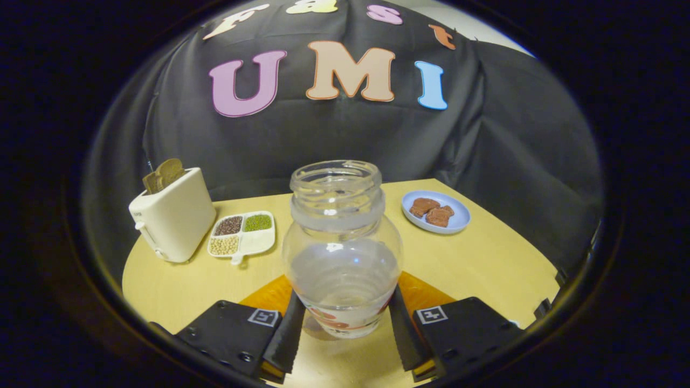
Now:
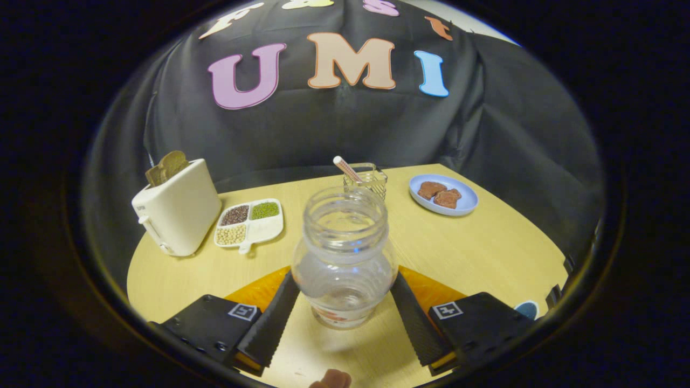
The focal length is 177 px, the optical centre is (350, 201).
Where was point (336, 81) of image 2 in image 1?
[334, 92]
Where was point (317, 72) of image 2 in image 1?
[315, 82]
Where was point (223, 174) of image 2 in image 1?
[219, 182]
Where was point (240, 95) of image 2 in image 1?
[239, 102]
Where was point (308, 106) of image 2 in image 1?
[306, 117]
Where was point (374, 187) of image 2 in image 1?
hidden
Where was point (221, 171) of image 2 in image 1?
[217, 179]
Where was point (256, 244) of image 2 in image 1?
[248, 256]
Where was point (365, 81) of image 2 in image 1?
[364, 92]
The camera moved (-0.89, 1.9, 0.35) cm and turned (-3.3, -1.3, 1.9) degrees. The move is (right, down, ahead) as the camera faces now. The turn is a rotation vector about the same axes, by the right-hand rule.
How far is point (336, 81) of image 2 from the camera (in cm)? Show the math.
Match in image 1: (334, 92)
Lens distortion: too large to triangulate
Depth ~ 47.7 cm
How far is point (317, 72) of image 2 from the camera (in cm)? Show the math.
Match in image 1: (315, 82)
Lens distortion: too large to triangulate
Depth ~ 43.9 cm
